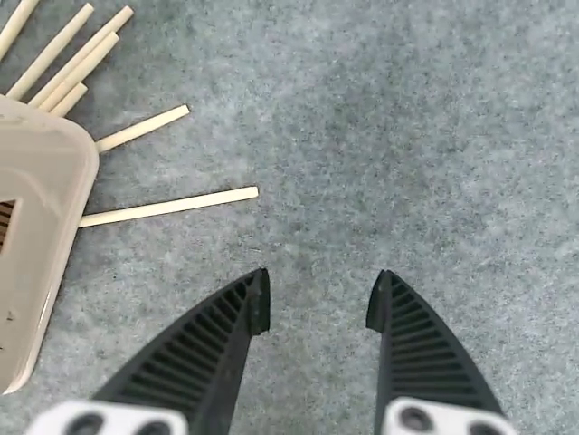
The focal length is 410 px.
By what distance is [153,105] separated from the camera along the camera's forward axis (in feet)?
0.653

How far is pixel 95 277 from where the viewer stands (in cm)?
20.7

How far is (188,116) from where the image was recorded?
0.199 m

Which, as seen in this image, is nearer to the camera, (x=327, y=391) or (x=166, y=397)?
(x=166, y=397)

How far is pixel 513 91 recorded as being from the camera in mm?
192

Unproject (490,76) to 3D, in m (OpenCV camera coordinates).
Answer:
(0.096, -0.064, 0.192)

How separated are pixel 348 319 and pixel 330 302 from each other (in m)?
0.012

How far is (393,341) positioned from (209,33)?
0.163m

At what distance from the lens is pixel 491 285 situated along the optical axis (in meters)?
0.198

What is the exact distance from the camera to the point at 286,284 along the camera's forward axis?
0.203 m

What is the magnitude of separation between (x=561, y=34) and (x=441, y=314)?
0.142 metres

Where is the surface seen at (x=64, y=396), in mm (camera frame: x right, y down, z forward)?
(-114, 94, 213)

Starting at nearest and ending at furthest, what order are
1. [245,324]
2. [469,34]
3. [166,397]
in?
[166,397]
[245,324]
[469,34]

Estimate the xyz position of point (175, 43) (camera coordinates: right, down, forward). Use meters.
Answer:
(-0.052, -0.081, 0.197)

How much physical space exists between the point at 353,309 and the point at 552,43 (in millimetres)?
155

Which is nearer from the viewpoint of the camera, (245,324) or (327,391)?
(245,324)

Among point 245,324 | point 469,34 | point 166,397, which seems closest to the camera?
point 166,397

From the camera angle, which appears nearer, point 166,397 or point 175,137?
point 166,397

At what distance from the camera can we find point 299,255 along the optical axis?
0.202 m

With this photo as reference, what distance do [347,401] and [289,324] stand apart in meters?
0.048

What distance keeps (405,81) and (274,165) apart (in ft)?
0.240

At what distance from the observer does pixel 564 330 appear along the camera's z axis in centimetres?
19.6

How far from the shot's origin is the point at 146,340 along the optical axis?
20.8 centimetres
